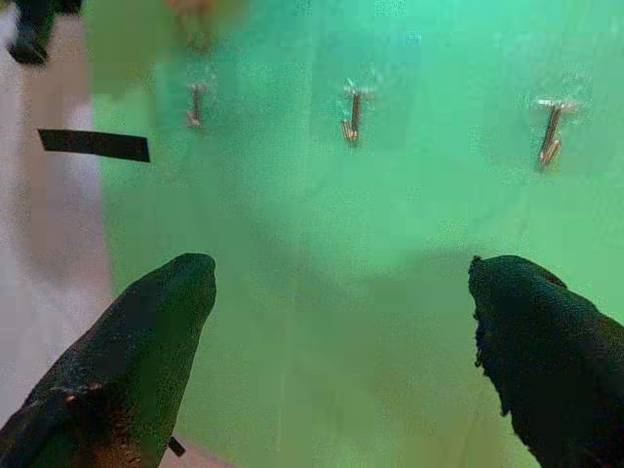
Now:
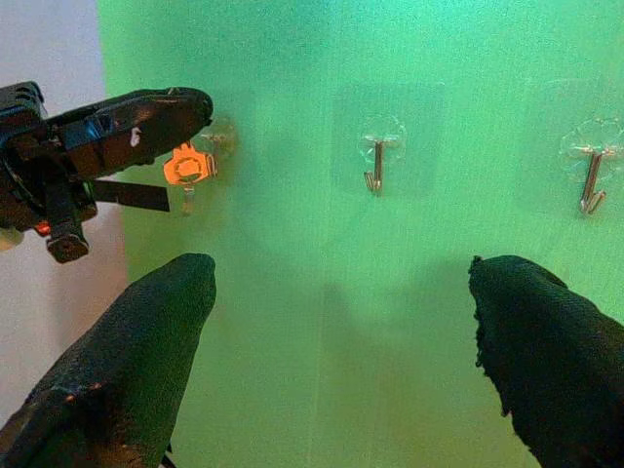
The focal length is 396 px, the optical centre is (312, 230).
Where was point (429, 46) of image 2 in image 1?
out of view
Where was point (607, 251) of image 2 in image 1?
[561, 201]
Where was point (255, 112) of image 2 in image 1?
[238, 61]
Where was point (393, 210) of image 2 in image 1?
[368, 160]
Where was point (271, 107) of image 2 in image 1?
[253, 56]
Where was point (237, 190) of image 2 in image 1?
[217, 140]
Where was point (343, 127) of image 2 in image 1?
[323, 78]
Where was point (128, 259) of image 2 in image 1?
[105, 211]
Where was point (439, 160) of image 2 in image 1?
[413, 112]
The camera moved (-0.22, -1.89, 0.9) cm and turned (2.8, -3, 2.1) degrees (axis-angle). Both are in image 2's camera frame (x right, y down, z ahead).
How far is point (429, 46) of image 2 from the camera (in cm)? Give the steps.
In image 1: out of view, so can't triangulate
Estimated depth ≈ 19.2 cm
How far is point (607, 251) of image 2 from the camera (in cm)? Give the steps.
In image 1: (561, 201)
Lens distortion: small
Corrected for the turn = (561, 201) rotated by (-2.8, 3, -2.1) degrees = (589, 210)
Parallax in y = 210 − 251 = -41 px
Pixels from centre = 210 − 230 = -20 px
Depth = (focal length × move down − pixels from centre × move ahead) ÷ parallax = (396 × (-1.89) − (-20) × 0.9) ÷ (-41) = (-748.44 − (-18)) ÷ (-41) = -730.44 ÷ (-41) = 17.8 cm
